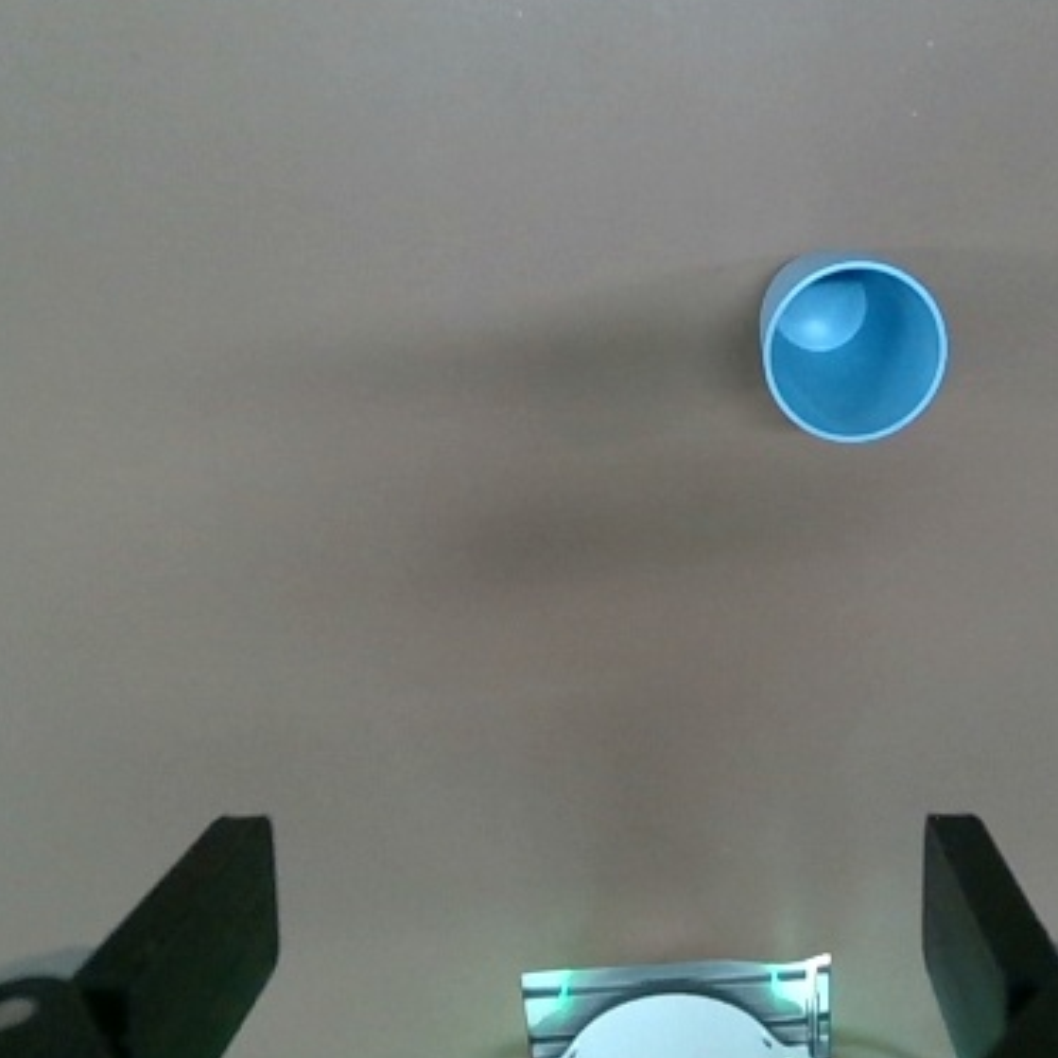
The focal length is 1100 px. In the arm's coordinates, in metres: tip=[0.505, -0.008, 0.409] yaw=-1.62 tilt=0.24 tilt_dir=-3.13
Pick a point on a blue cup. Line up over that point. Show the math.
Blue cup: pixel (860, 353)
Spot straight below the gripper: (637, 280)
Gap right in the image ≈ 0.110 m
Gap up in the image ≈ -0.033 m
Image right, in the arm's axes = (cos(yaw), sin(yaw)) = (cos(-1.62), sin(-1.62)) = (-0.049, -0.999)
Image up, in the arm's axes = (-sin(yaw), cos(yaw)) = (0.999, -0.049)
Move = gap right * image right + gap up * image up = 0.110 * (-0.049, -0.999) + (-0.033) * (0.999, -0.049) = (-0.038, -0.108) m
Goal = tip + move = (0.505, -0.008) + (-0.038, -0.108) = (0.467, -0.116) m
Length of the move = sqrt((-0.038)^2 + (-0.108)^2) = 0.114 m
Already lined up (within 0.02 m)? 0.114 >= 0.02, so no
